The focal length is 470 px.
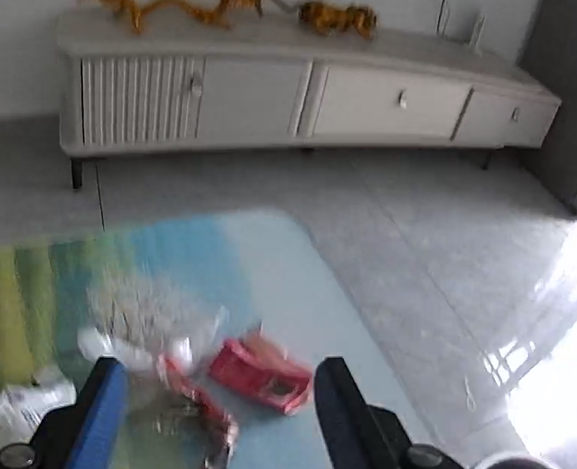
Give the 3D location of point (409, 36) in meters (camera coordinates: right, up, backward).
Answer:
(0.440, 0.686, -1.484)

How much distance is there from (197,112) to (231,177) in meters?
0.25

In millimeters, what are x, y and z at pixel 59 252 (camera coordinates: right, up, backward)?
(-207, -16, -385)

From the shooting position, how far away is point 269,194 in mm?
1294

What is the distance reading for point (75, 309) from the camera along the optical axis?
346mm

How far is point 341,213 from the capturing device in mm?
1311

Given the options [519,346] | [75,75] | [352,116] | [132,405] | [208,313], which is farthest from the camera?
[352,116]

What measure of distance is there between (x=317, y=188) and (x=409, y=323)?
0.51m

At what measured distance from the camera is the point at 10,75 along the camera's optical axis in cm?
109.1

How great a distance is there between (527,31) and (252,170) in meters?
1.45

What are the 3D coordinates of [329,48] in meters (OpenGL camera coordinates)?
(0.121, 0.493, -1.166)

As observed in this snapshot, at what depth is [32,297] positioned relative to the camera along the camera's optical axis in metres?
0.34

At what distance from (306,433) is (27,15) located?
1.22 metres

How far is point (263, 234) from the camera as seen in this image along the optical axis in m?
0.46

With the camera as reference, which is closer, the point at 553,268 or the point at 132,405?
the point at 132,405

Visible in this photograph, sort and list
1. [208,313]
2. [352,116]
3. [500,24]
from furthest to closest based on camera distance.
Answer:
[500,24] → [352,116] → [208,313]

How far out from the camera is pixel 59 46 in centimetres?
87.4

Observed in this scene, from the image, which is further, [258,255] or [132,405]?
[258,255]

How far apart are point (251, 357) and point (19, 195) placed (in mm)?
1025

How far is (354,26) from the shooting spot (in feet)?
4.24

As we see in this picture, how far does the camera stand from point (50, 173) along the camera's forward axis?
1.15 m

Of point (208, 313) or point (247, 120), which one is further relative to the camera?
point (247, 120)

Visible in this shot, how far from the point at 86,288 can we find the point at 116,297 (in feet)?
0.09
